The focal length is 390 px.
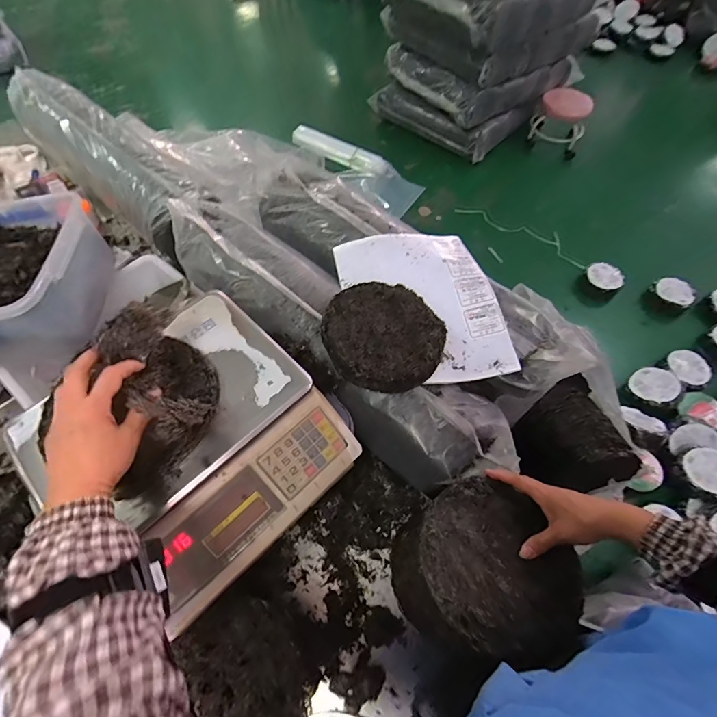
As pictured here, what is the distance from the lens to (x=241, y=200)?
63.32 inches

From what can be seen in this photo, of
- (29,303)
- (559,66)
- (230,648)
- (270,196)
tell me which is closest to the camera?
(230,648)

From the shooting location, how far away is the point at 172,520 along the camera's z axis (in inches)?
17.38

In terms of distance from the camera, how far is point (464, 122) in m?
2.021

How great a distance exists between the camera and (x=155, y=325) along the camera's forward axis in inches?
17.42

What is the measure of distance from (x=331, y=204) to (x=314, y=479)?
0.566m

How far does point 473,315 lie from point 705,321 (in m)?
1.558

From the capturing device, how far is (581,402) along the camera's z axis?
0.879m

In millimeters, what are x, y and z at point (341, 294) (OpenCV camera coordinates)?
(-31, -112, 678)

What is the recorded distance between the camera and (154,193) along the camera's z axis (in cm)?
86.7

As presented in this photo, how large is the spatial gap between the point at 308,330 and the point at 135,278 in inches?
18.34

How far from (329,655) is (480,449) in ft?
1.275

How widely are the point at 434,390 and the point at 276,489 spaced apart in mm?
294

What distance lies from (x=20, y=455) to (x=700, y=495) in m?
1.692

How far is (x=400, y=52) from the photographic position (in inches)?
82.74

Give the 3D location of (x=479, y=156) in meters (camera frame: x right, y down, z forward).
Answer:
(0.676, -1.132, 2.158)

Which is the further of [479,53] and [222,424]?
[479,53]

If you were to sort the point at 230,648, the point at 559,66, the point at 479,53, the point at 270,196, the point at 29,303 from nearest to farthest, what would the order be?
the point at 230,648, the point at 29,303, the point at 270,196, the point at 479,53, the point at 559,66

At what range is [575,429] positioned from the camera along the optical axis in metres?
0.830

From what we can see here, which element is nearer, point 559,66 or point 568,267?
point 568,267

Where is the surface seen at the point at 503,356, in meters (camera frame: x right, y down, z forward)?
(0.250, -0.004, 0.666)

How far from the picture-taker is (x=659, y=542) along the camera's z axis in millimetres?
406

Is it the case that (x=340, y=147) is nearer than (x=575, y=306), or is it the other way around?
(x=575, y=306)
